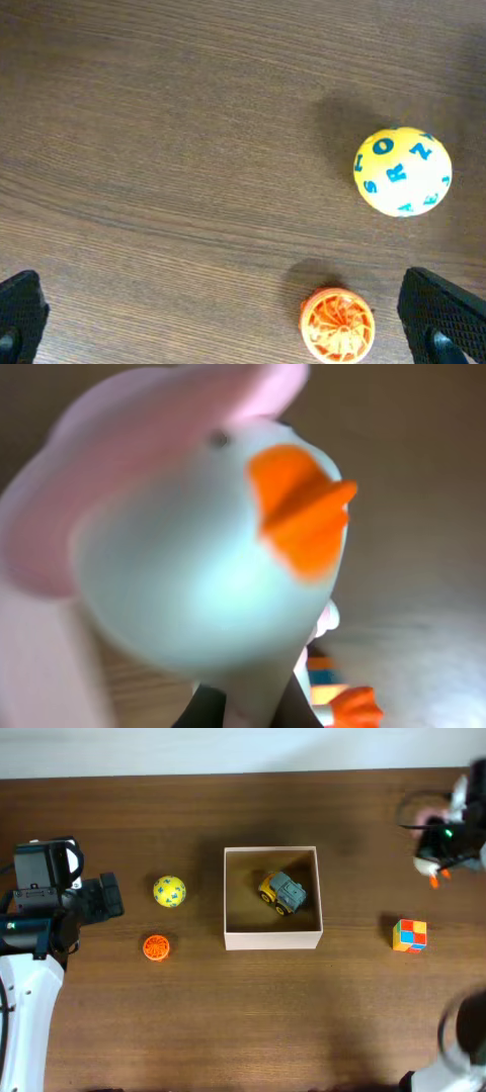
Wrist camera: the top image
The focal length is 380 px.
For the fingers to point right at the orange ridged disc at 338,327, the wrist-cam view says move down.
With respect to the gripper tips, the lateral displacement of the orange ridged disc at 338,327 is 80 mm right.
